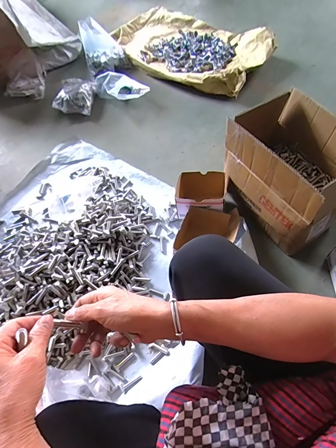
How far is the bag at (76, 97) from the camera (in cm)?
105.3
